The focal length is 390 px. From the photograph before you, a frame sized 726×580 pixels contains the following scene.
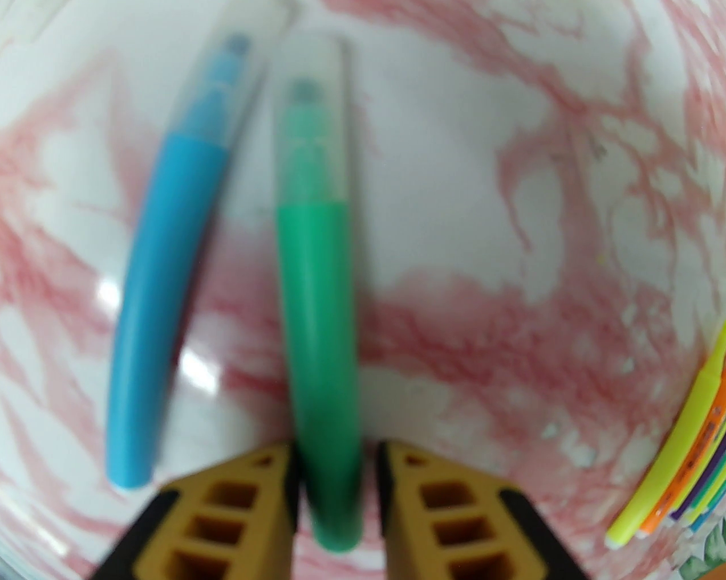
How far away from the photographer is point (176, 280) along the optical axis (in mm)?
72

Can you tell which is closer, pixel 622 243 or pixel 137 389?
pixel 137 389

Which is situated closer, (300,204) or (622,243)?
(300,204)

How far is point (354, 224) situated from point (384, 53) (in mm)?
42

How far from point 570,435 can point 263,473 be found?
0.322 ft

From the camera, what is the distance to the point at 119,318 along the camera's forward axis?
0.071 metres

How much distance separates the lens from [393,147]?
0.082 metres

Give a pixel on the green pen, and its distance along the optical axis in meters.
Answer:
[315, 317], 0.074 meters

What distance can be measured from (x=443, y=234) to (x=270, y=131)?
0.046m

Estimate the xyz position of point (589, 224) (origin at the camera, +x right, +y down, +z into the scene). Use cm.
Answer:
(6.4, -1.7, 9.1)

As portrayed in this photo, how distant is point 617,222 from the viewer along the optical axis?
3.65 inches

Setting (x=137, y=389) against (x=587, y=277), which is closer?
(x=137, y=389)

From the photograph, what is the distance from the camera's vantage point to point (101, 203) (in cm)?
7.5

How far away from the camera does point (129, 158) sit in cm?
7.4

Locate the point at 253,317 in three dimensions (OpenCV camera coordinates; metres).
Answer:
(-0.025, 0.006, 0.086)

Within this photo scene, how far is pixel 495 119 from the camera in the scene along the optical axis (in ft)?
0.272

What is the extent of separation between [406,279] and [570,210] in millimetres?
50

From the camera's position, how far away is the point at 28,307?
77 mm
